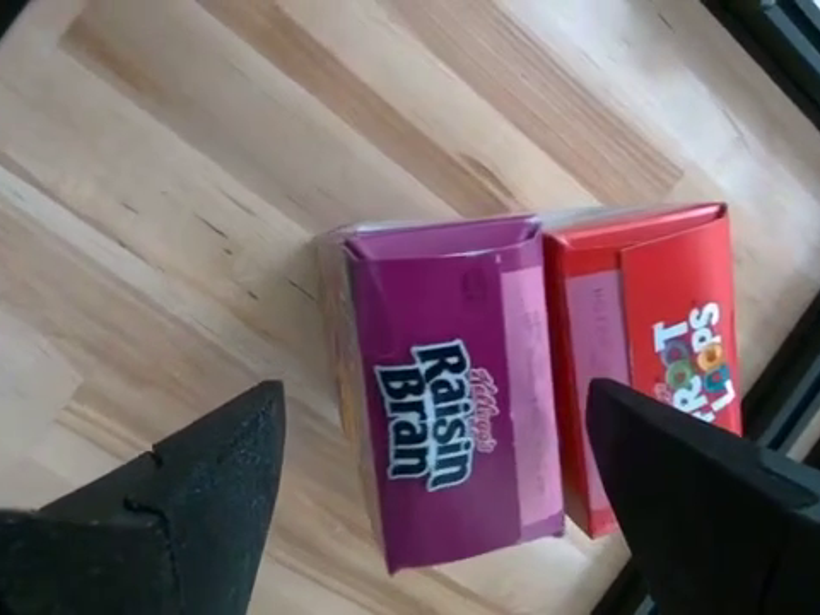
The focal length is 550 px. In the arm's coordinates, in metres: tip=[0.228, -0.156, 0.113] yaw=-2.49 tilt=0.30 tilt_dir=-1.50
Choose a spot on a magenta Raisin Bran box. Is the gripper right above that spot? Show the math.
Magenta Raisin Bran box: at (445, 402)
Spot straight below the gripper: (449, 401)
Error right in the image ≈ -0.002 m
Error up in the image ≈ 0.000 m
Image right, in the arm's axes = (cos(yaw), sin(yaw)) = (cos(-2.49), sin(-2.49)) = (-0.795, -0.606)
Image up, in the arm's axes = (-sin(yaw), cos(yaw)) = (0.606, -0.795)
Move = error right × image right + error up × image up = -0.002 × (-0.795, -0.606) + 0.000 × (0.606, -0.795) = (0.002, 0.001) m
Goal = tip + move = (0.228, -0.156) + (0.002, 0.001) = (0.230, -0.155) m
Distance to move = √(0.002² + 0.001²) = 0.002 m
Lined up (within 0.02 m)? 0.002 < 0.02, so yes
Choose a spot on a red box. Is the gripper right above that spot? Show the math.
Red box: at (658, 368)
Spot straight below the gripper: (449, 401)
Error right in the image ≈ 0.049 m
Error up in the image ≈ 0.004 m
Image right, in the arm's axes = (cos(yaw), sin(yaw)) = (cos(-2.49), sin(-2.49)) = (-0.795, -0.606)
Image up, in the arm's axes = (-sin(yaw), cos(yaw)) = (0.606, -0.795)
Move = error right × image right + error up × image up = 0.049 × (-0.795, -0.606) + 0.004 × (0.606, -0.795) = (-0.037, -0.033) m
Goal = tip + move = (0.228, -0.156) + (-0.037, -0.033) = (0.191, -0.189) m
Distance to move = √((-0.037)² + (-0.033)²) = 0.050 m
Lined up (within 0.02 m)? 0.050 ≥ 0.02, so no
